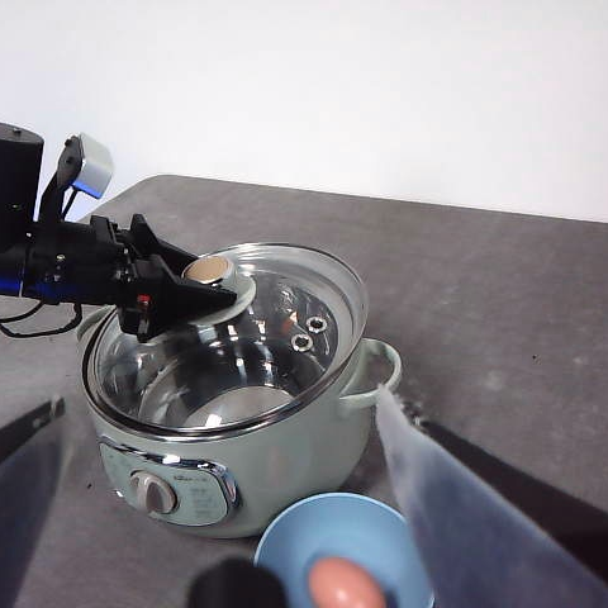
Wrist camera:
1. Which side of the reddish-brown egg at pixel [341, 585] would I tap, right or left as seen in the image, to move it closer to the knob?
Right
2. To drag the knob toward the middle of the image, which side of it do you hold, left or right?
Right
